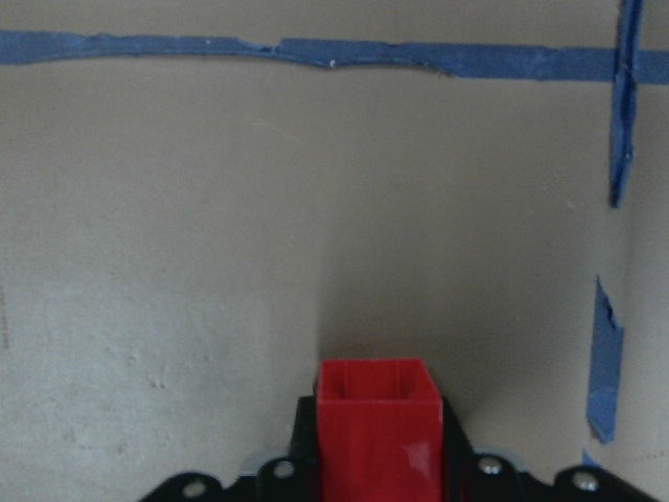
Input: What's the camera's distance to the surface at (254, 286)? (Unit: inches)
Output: 6.1
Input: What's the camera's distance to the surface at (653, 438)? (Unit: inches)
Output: 6.4
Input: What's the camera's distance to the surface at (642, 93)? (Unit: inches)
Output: 5.9
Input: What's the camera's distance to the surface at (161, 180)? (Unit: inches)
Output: 5.9
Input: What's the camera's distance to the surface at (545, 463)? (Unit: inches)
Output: 6.4
